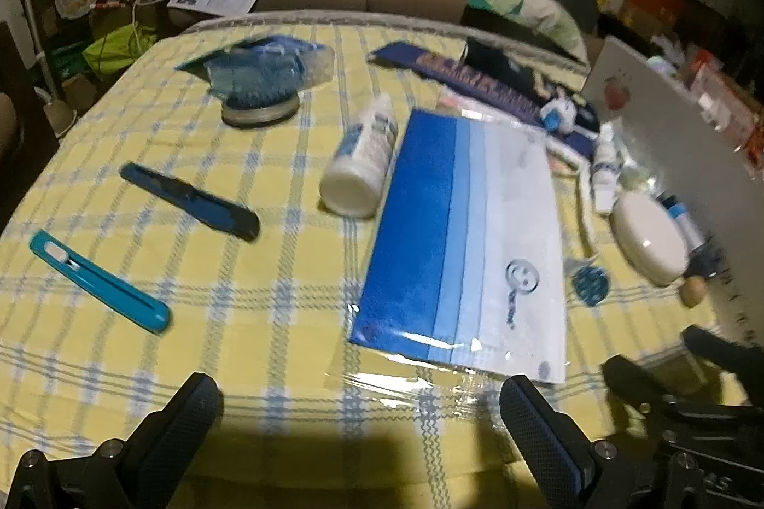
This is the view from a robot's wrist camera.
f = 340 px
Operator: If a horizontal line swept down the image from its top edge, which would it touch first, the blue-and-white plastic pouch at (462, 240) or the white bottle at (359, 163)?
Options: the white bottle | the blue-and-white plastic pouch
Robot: the white bottle
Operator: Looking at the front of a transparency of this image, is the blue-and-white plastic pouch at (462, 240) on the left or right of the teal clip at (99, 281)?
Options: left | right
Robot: right
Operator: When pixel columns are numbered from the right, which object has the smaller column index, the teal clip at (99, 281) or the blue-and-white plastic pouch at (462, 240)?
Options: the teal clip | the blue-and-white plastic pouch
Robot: the blue-and-white plastic pouch
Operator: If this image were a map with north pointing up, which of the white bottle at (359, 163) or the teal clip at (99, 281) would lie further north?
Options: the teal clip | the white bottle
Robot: the white bottle
